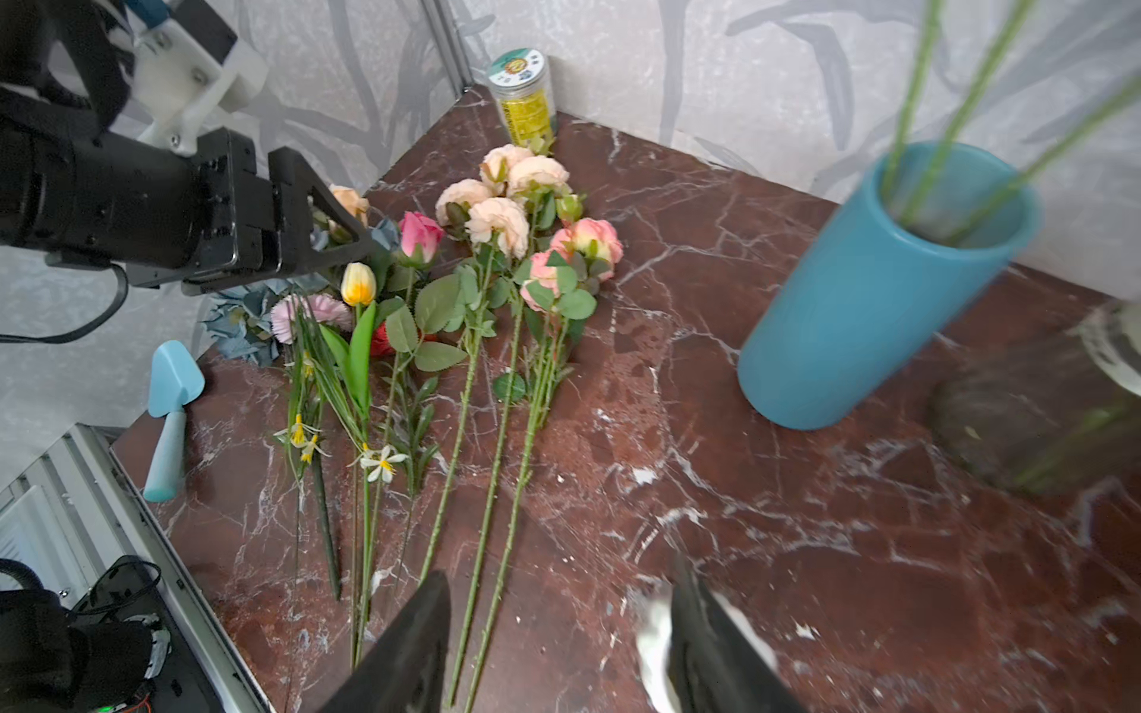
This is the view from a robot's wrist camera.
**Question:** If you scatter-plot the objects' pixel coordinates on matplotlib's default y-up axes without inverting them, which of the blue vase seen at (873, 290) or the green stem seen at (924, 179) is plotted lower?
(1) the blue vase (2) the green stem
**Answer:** 2

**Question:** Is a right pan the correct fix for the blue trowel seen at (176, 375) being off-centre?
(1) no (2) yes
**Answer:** 1

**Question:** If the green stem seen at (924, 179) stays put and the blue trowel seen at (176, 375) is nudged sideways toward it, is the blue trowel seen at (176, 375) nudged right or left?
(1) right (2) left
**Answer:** 1

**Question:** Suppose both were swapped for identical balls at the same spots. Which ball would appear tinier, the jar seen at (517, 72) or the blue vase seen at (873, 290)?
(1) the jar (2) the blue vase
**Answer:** 1

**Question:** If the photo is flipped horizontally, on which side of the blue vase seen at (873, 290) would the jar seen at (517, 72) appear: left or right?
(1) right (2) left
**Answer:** 1

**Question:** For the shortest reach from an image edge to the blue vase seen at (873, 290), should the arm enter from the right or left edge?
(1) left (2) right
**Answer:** 2

